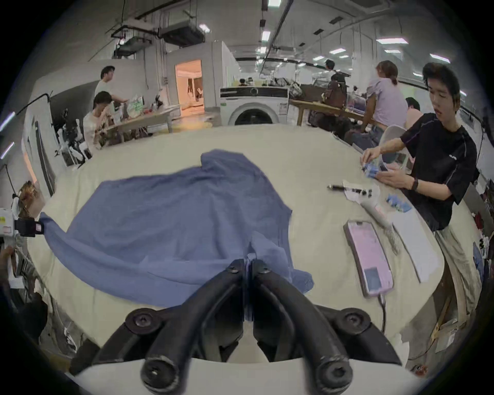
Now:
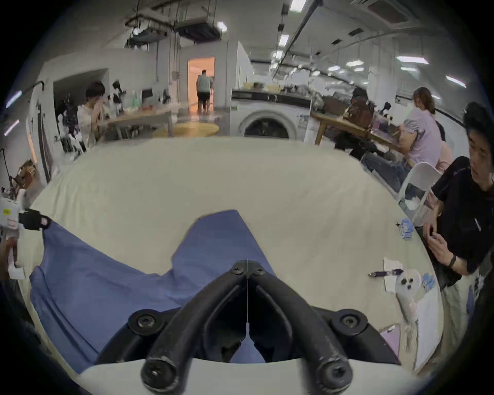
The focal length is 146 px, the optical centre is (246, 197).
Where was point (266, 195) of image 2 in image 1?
[249, 152]
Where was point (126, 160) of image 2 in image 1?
[140, 149]
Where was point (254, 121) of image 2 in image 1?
[242, 114]
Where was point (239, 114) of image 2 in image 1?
[228, 109]
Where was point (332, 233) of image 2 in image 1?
[296, 166]
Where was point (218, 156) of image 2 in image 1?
[214, 137]
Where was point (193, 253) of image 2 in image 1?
[203, 175]
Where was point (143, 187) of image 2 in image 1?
[161, 159]
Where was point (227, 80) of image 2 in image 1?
[215, 80]
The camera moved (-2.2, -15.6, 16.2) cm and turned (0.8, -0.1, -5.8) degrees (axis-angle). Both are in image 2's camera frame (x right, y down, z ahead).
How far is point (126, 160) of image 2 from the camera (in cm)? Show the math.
Same point in image 1: (140, 149)
Lens distortion: too large to triangulate
Estimated depth: about 52.4 cm
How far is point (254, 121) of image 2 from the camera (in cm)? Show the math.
Same point in image 1: (242, 114)
Lens distortion: too large to triangulate
Estimated depth: about 99.0 cm
